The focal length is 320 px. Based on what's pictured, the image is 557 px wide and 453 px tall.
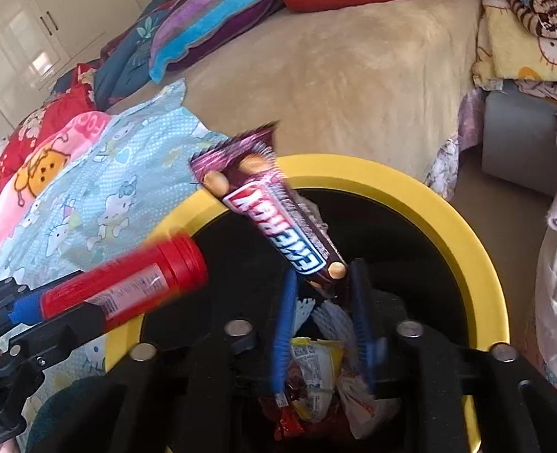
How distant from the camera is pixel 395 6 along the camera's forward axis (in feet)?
1.541

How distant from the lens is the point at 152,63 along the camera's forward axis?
0.701 m

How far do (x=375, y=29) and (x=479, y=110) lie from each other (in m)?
0.326

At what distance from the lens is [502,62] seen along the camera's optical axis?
0.421 metres

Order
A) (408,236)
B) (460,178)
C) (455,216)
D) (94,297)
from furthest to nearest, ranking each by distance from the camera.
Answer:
(460,178), (408,236), (455,216), (94,297)

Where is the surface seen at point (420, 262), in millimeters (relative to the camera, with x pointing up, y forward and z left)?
(-27, 202, -98)

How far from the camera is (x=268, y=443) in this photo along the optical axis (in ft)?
0.932

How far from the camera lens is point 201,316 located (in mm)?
290

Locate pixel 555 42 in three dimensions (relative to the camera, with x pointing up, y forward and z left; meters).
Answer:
(0.317, 0.315, -0.484)

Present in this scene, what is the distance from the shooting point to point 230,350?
0.075 m

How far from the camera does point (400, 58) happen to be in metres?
0.402

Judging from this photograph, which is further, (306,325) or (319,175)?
(306,325)

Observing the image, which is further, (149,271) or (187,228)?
(187,228)

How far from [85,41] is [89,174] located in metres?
2.560

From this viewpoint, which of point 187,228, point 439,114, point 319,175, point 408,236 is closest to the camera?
point 408,236

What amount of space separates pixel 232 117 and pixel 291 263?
365 mm

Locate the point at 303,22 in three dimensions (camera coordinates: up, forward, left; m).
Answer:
(0.452, 0.595, -0.044)

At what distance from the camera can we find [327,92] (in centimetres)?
38.2

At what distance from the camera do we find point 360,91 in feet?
1.261

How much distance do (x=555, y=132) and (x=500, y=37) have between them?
0.711ft

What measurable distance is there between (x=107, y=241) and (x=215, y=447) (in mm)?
394

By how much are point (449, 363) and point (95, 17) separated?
3185 millimetres

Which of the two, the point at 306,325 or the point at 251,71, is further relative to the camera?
the point at 251,71
